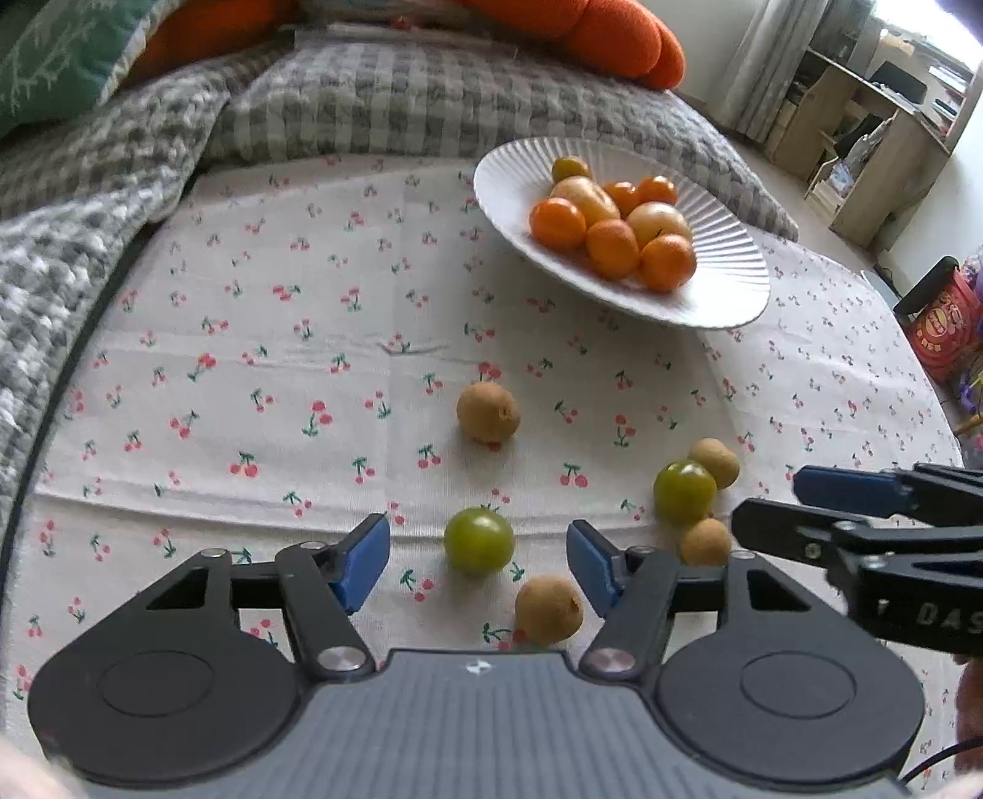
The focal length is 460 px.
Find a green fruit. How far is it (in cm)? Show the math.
Pixel: (479, 539)
Edges: (443, 541), (513, 541)
Apparent size = 513 − 443 = 70 px
Real size ≈ 2.7 cm
Depth = focal length × real size ÷ apparent size = 460 × 2.7 ÷ 70 = 17.7 cm
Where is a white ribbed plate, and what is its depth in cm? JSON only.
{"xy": [728, 289], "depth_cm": 26.4}
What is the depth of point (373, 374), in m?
0.226
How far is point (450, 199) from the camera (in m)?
0.313
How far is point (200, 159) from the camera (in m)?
0.299
